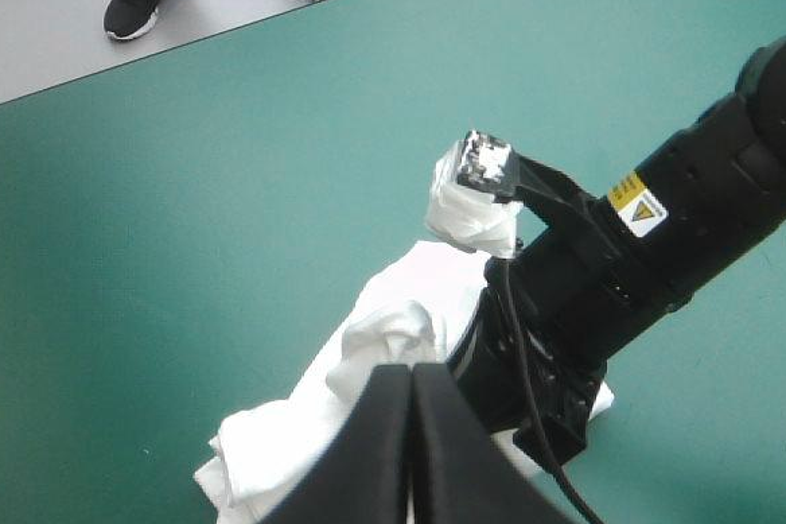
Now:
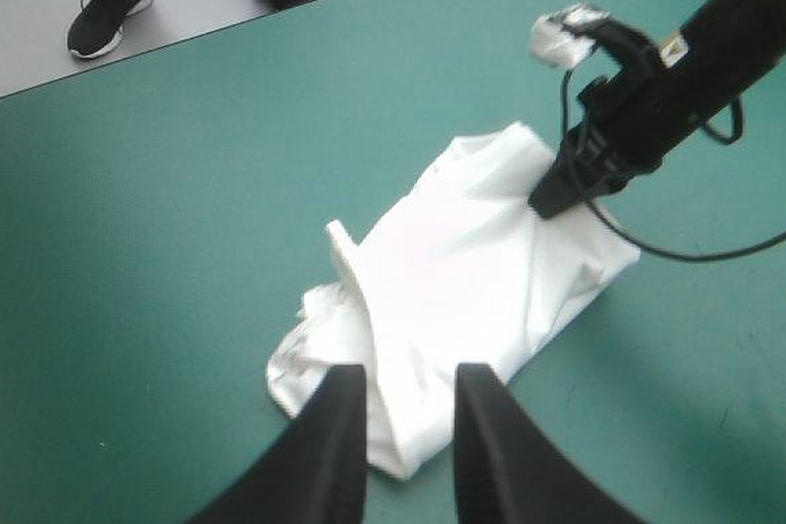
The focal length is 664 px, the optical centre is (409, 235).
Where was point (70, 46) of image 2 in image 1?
[107, 27]
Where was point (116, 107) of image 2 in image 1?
[156, 103]
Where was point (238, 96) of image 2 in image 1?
[280, 91]
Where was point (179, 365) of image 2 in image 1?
[222, 374]
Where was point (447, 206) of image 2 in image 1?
hidden
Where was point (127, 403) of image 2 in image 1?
[170, 413]
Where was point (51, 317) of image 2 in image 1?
[94, 322]
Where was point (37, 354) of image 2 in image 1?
[80, 361]
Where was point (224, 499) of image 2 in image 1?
on the gripper
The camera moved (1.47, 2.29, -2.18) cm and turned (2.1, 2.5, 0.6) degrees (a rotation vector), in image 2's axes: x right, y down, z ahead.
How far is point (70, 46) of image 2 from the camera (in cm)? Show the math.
In image 1: (107, 27)
Lens distortion: small
With the camera's turn undone = (107, 27) rotated by (-2.1, -2.5, -0.6) degrees = (73, 53)
Disparity in y = 53 − 46 = 7 px, too small to triangulate
Depth ≈ 150.7 cm
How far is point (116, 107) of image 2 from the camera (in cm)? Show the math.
In image 1: (156, 103)
Lens distortion: small
With the camera's turn undone = (156, 103) rotated by (-2.1, -2.5, -0.6) degrees = (123, 129)
Disparity in y = 129 − 107 = 22 px
Pixels from centre = 129 − 235 = -106 px
Depth = (focal length × move down − pixels from centre × move ahead) ÷ disparity = (664 × 2.29 − (-106) × (-2.18)) ÷ 22 = (1520.56 − 231.08) ÷ 22 = 1289.48 ÷ 22 = 58.6 cm
